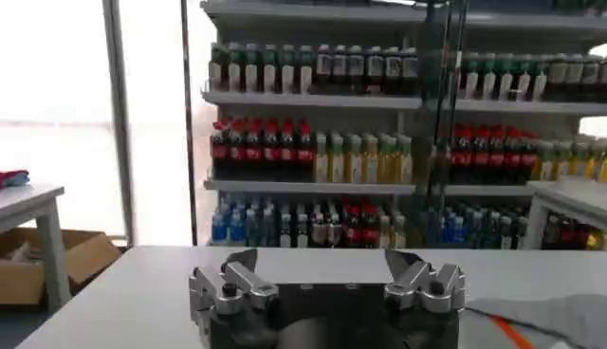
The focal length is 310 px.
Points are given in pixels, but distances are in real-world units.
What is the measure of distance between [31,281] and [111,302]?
158.3cm

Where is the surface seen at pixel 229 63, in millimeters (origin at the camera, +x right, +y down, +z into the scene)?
(-301, -467, 1261)

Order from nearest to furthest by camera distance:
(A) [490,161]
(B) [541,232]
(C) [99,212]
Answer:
(B) [541,232]
(A) [490,161]
(C) [99,212]

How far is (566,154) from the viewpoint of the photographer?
1.345 m

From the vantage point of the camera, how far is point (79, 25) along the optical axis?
178.1cm

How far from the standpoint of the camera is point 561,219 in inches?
54.89

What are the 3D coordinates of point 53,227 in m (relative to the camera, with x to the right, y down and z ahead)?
(-0.760, 0.147, 0.940)

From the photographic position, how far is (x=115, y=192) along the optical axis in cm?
200.9

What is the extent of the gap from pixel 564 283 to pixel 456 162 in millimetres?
915

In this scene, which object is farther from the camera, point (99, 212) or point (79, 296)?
point (99, 212)

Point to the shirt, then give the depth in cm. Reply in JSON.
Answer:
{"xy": [559, 318], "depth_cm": 40.3}

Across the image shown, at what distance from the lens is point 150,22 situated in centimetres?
177.7

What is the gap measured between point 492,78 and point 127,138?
198.4 cm

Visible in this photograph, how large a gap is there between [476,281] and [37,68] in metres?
2.425

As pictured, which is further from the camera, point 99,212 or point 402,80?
point 99,212

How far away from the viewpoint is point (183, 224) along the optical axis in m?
2.058

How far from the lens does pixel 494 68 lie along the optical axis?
1.306 meters

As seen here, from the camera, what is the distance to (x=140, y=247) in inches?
22.04
